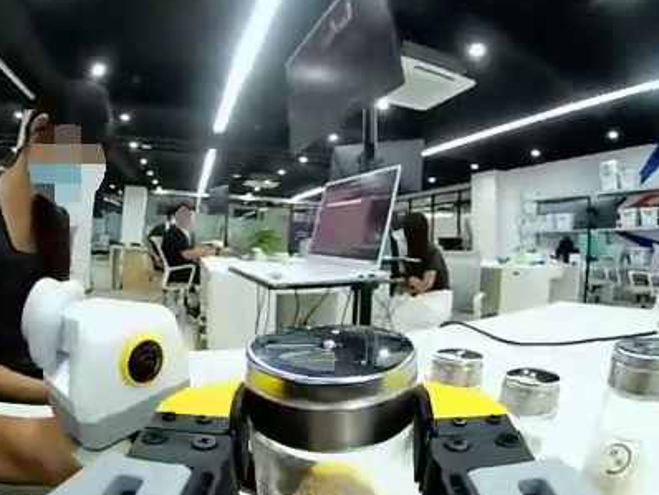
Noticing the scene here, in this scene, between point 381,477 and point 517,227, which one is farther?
point 517,227

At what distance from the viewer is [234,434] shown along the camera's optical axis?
80 mm

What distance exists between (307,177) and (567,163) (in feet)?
14.045

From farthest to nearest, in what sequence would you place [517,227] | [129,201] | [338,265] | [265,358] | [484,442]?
[129,201] → [517,227] → [338,265] → [265,358] → [484,442]

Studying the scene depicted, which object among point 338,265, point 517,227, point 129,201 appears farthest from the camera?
point 129,201

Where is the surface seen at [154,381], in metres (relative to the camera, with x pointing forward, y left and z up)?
(0.144, 0.083, -0.065)

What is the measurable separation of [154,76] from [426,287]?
3.749 m

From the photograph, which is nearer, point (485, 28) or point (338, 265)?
point (338, 265)

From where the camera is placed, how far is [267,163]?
18.630ft

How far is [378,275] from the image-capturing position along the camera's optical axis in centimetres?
70.4

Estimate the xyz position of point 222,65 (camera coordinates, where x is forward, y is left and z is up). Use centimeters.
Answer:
(332.3, 117.5, 197.5)

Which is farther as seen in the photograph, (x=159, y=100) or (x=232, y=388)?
(x=159, y=100)

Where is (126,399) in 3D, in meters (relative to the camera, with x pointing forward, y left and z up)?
(0.128, 0.091, -0.070)

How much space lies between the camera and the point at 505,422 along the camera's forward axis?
75 mm

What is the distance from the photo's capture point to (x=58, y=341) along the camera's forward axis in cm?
12.3

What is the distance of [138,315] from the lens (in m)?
0.145

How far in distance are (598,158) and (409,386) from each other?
19.262 feet

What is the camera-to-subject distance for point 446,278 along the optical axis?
7.748ft

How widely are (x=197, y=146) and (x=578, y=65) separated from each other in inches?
220.94

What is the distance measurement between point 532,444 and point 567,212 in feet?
18.309

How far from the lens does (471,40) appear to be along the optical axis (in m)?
2.632

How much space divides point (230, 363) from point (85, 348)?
0.378 metres

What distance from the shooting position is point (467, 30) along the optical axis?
2504mm
